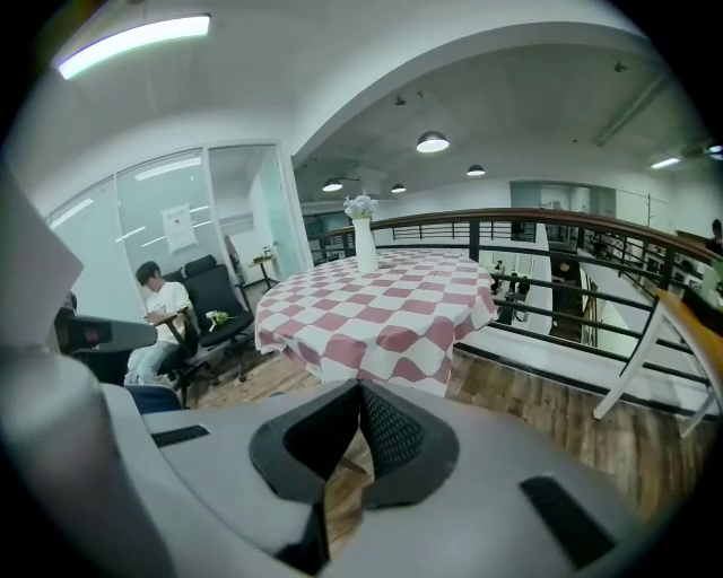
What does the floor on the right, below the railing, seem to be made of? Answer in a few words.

Wood or wood-look planks

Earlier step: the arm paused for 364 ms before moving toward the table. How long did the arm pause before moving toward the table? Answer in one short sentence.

The arm paused for 364 ms.

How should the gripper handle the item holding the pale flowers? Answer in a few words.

Grip gently and keep it upright

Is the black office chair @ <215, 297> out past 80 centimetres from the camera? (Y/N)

Y

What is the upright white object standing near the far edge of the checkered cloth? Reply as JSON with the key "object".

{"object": "vase"}

